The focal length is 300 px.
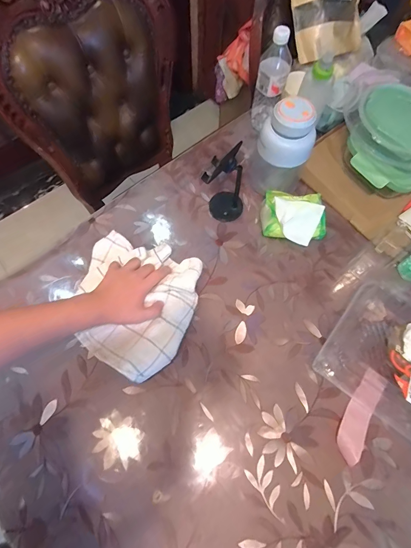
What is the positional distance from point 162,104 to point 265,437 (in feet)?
3.203

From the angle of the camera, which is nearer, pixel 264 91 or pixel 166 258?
pixel 166 258

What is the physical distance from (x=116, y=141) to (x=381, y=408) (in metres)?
0.977

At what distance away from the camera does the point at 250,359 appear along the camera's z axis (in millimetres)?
573

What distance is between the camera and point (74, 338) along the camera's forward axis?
58.0 centimetres

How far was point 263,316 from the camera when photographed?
0.608 m

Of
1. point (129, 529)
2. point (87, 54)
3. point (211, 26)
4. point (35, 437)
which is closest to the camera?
point (129, 529)

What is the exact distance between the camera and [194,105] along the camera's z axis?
6.675 ft

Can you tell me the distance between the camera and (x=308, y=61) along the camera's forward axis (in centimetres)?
77.2

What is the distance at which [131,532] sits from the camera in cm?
46.3

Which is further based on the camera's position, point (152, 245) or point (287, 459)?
point (152, 245)

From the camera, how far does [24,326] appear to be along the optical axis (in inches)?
17.59

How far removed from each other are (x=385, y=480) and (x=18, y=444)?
613 millimetres

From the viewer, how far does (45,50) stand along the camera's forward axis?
2.347ft

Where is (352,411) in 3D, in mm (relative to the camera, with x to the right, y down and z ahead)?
(257, 242, 530)

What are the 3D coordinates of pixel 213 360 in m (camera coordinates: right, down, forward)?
(0.015, 0.164, 0.570)

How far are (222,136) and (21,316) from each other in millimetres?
650

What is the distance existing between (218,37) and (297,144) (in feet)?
5.067

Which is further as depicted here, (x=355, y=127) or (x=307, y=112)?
(x=355, y=127)

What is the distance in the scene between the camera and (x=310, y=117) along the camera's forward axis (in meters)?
0.563

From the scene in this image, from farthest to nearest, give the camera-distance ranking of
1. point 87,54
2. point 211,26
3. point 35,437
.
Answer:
point 211,26
point 87,54
point 35,437

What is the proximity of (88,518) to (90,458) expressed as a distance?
0.268 ft

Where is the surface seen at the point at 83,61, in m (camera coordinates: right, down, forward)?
(-0.309, -0.540, 0.771)
